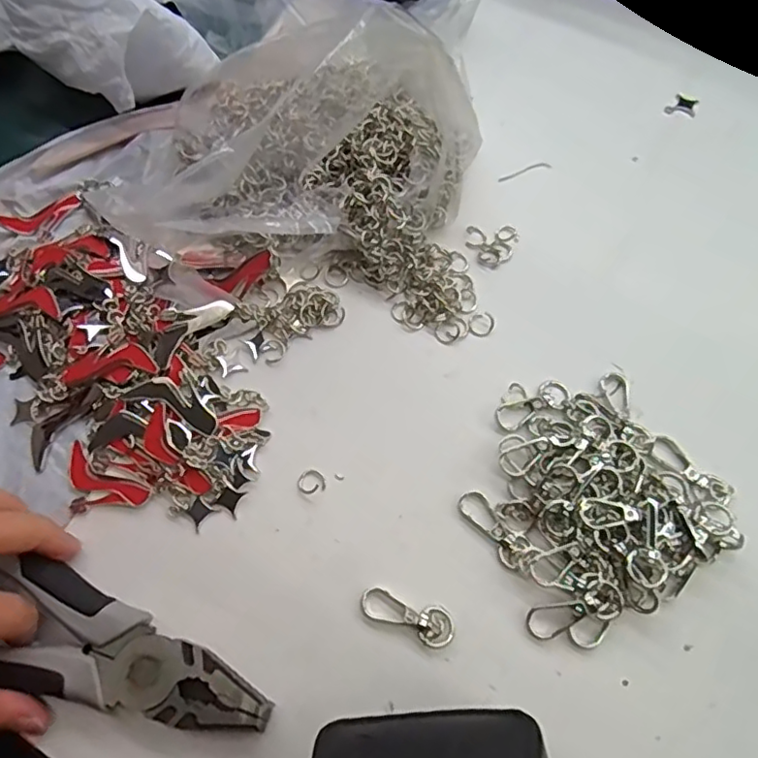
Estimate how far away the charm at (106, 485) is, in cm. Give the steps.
Edges: (71, 450), (148, 500)
Real size ≈ 4.3 cm
Size in the image = √((148 - 71)² + (500 - 450)²) = 92 px
Focal length ≈ 600 px
Depth = focal length × real size / size in the image = 600 × 4.3 / 92 = 28.0 cm
